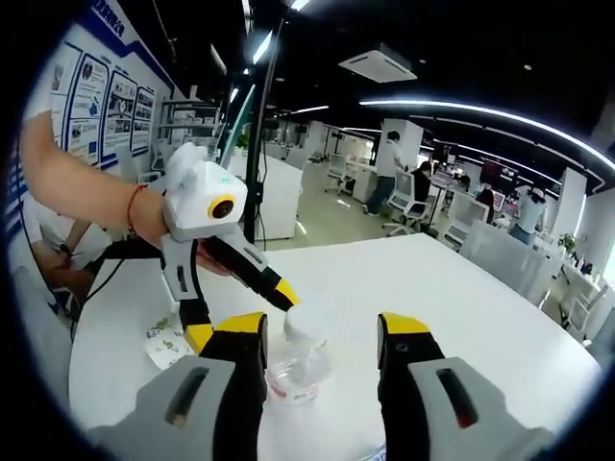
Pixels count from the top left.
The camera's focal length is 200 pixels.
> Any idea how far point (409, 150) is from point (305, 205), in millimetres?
3516
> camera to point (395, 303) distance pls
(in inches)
15.7
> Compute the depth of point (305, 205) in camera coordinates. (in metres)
3.454
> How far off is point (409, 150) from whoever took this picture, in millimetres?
4899
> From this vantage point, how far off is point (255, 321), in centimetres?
9.4
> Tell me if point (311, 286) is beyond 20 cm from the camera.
Yes
